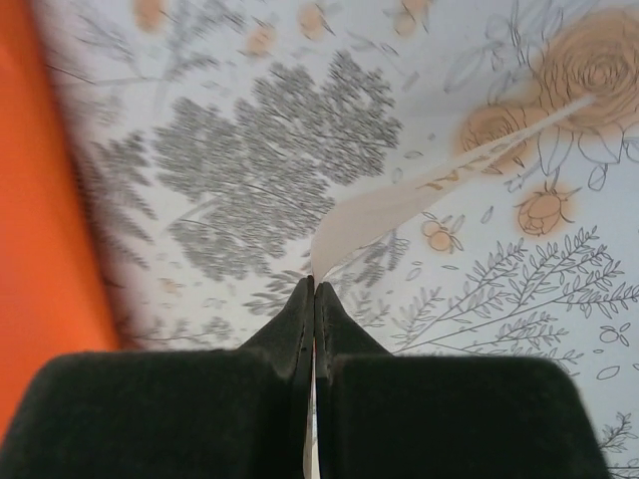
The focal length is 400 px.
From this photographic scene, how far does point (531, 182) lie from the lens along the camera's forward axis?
0.17 m

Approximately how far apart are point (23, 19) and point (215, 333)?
8.32 inches

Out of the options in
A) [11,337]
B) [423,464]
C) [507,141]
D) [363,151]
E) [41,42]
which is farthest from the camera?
[11,337]

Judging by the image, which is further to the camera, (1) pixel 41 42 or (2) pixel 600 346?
(1) pixel 41 42

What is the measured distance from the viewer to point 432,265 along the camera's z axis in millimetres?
195

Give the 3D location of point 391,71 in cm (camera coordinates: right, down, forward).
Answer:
(3.2, -7.5, 17.6)

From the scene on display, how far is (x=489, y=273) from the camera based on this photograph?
0.613 feet

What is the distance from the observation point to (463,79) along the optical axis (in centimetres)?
16.7

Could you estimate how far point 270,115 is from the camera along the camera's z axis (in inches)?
7.90

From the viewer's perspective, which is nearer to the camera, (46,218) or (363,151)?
(363,151)

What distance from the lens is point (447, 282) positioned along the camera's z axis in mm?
195

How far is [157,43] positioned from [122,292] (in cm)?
16.5

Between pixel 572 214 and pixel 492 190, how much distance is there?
0.03 meters

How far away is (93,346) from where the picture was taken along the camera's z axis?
25.9cm

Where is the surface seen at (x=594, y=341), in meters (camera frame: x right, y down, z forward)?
(0.126, 0.047, 0.179)

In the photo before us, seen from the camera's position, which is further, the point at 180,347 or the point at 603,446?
the point at 180,347

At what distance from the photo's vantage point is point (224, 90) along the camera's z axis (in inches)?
8.08

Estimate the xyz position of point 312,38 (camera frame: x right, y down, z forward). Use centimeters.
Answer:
(-0.3, -9.4, 18.3)

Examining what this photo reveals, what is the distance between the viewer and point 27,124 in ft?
0.72

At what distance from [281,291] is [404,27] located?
5.84 inches

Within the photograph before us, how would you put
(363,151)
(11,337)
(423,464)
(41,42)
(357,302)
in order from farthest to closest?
(11,337) > (41,42) > (357,302) > (363,151) > (423,464)

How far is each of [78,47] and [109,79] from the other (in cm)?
2.7

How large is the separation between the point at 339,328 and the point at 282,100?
0.452 feet
